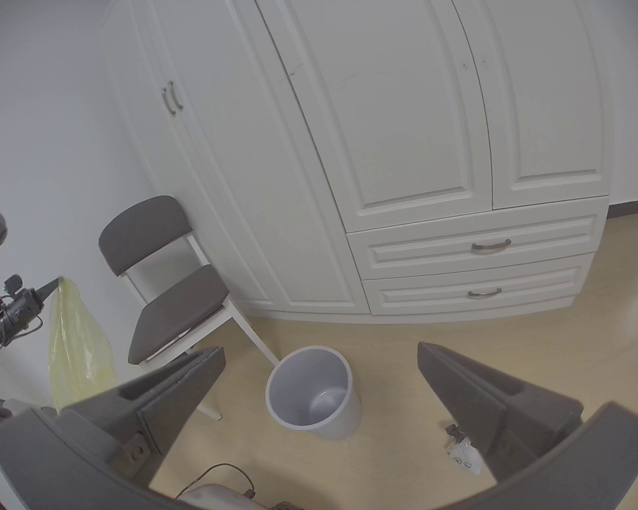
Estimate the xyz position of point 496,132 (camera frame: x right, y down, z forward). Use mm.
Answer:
(382, -257, 322)

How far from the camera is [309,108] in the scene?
0.424 m

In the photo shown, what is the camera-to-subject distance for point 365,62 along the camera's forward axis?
0.328 m

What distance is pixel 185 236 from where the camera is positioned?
0.807m

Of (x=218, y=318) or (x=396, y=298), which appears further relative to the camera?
(x=396, y=298)

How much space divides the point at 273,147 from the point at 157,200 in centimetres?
56.2

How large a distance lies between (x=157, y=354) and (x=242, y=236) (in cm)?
49.2

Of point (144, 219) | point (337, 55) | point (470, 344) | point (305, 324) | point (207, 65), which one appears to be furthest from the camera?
point (305, 324)

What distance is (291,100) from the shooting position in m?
0.422

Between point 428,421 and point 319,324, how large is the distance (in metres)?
0.590

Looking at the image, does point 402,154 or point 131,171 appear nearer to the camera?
point 402,154

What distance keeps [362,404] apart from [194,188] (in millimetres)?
951

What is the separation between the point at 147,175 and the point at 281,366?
0.960 meters

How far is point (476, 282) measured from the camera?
55.2 centimetres

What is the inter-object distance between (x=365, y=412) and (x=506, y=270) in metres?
0.602

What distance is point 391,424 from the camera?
1.631 feet

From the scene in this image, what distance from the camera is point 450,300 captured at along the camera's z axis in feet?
2.050

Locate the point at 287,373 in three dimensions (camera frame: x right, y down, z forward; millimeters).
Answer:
(-90, 346, 563)

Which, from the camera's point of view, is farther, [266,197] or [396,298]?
[396,298]

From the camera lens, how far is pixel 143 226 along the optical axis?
67.2 cm

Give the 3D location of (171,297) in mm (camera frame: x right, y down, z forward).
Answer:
(-546, 162, 672)

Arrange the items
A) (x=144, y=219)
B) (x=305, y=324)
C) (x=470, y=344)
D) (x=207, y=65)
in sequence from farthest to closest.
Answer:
(x=305, y=324), (x=144, y=219), (x=470, y=344), (x=207, y=65)

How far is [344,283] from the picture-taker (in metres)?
0.731
